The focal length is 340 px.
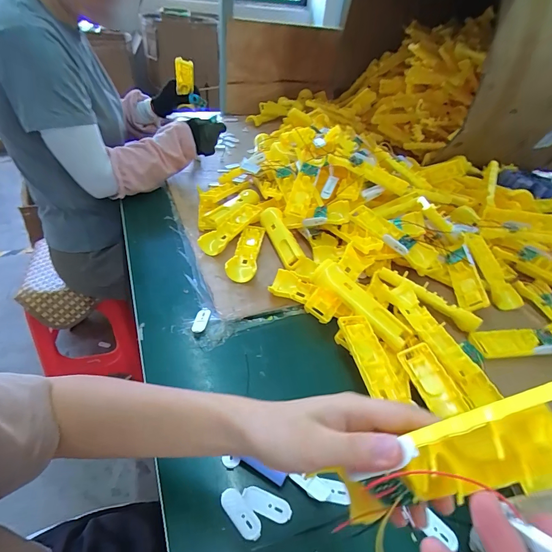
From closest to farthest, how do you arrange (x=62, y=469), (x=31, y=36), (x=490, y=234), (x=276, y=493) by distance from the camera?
1. (x=276, y=493)
2. (x=31, y=36)
3. (x=490, y=234)
4. (x=62, y=469)

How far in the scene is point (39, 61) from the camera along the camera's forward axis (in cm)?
55.3

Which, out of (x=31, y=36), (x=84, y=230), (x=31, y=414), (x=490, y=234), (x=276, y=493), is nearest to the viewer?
(x=31, y=414)

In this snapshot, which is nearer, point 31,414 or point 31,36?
point 31,414

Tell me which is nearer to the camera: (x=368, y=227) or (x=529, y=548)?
(x=529, y=548)

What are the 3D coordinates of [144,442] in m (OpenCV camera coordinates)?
(-0.114, 0.144, 0.293)

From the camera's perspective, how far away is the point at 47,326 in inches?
36.64

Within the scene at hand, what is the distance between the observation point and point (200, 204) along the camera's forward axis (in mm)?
730

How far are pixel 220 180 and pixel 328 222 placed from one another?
0.337m

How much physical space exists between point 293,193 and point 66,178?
473 mm

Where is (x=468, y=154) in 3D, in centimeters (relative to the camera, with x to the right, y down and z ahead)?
(49.3, -31.0, 87.0)

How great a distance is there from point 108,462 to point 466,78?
1523mm

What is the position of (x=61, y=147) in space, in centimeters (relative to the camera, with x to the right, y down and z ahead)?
(-40.4, -24.1, 63.9)

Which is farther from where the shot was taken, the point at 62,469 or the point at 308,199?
the point at 62,469

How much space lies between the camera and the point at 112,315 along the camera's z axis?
100.5cm

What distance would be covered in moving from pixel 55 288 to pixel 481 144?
3.913 ft

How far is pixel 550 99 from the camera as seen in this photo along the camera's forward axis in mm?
833

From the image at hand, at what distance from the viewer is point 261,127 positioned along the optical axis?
1.239 m

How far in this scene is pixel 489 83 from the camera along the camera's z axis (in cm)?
74.2

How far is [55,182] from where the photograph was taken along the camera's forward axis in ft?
2.355

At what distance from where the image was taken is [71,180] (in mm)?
717

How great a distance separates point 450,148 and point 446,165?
4.4 centimetres

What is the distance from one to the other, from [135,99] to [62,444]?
0.883 meters
